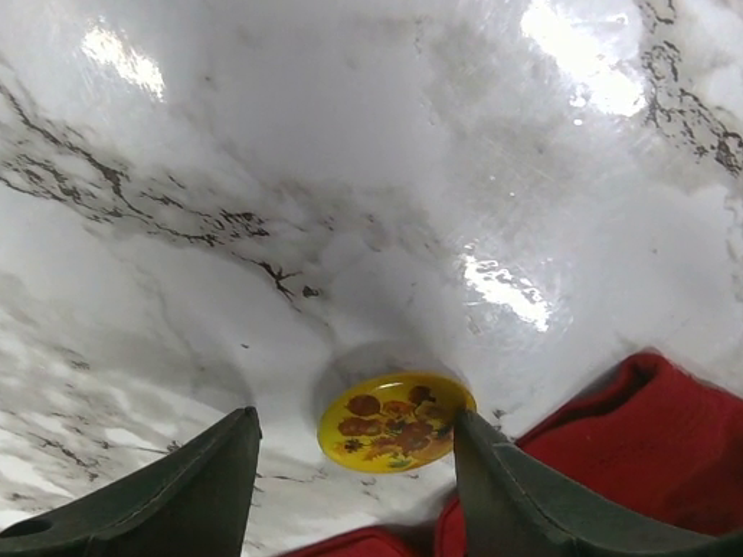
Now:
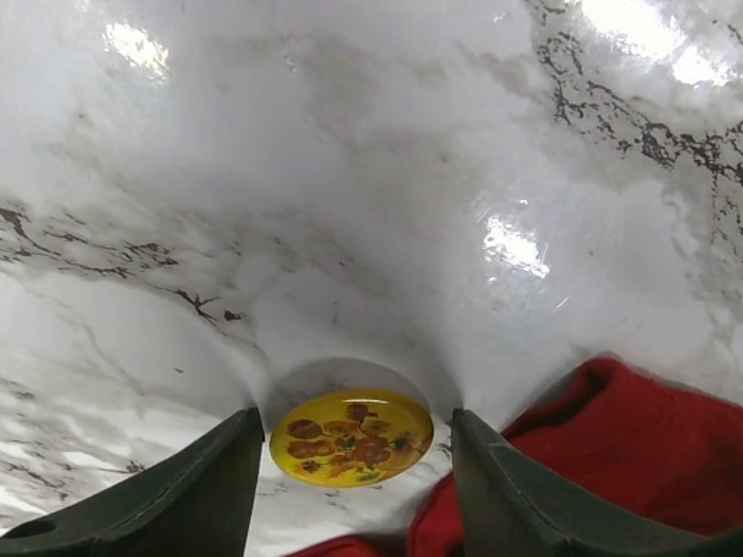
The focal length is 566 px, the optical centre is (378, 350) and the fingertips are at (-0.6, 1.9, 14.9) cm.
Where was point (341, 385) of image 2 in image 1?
[401, 367]
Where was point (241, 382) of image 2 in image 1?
[303, 360]
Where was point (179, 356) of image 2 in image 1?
[247, 330]
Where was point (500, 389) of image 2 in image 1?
[549, 378]
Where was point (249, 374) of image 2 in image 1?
[313, 353]
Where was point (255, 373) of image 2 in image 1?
[319, 352]
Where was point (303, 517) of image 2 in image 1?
[334, 506]
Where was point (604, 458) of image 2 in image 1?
[635, 451]
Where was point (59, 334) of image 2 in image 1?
[131, 301]
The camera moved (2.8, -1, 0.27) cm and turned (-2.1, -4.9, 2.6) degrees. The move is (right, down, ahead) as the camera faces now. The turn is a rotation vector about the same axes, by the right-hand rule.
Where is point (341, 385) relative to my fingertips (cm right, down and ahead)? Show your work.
Match in image 1: (401, 367)
Lens distortion: small
With the camera's turn undone = (401, 367) rotated by (2.1, 4.9, -2.6) degrees = (450, 344)
Disparity in x = 450 - 341 = 109 px
Pixels from centre = 450 - 378 = 72 px
Depth = (focal length × move right - pixels from centre × move ahead) / disparity = (566 × 2.8 - 72 × 0.27) / 109 = (1584.8 - 19.44) / 109 = 1565.36 / 109 = 14.4 cm
Right of the camera = (x - centre x) × depth / focal length = (341 - 378) × 14.4 / 566 = -0.9 cm
Down from the camera = (y - centre y) × depth / focal length = (385 - 350) × 14.4 / 566 = 0.9 cm
From the fingertips = (right, down, depth) - fingertips = (-0.9, 0.9, 14.4) - (-0.6, 1.9, 14.9) = (-0.3, -1.0, -0.5) cm
Between the fingers? maybe
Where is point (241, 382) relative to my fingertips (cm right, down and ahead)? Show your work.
Match in image 1: (303, 360)
Lens distortion: small
With the camera's turn undone = (303, 360) rotated by (2.1, 4.9, -2.6) degrees = (352, 342)
Disparity in x = 352 - 241 = 111 px
Pixels from centre = 352 - 378 = -26 px
Depth = (focal length × move right - pixels from centre × move ahead) / disparity = (566 × 2.8 - (-26) × 0.27) / 111 = (1584.8 - (-7.02)) / 111 = 1591.82 / 111 = 14.3 cm
Right of the camera = (x - centre x) × depth / focal length = (241 - 378) × 14.3 / 566 = -3.5 cm
Down from the camera = (y - centre y) × depth / focal length = (382 - 350) × 14.3 / 566 = 0.8 cm
From the fingertips = (right, down, depth) - fingertips = (-3.5, 0.8, 14.3) - (-0.6, 1.9, 14.9) = (-2.9, -1.1, -0.6) cm
Between the fingers? maybe
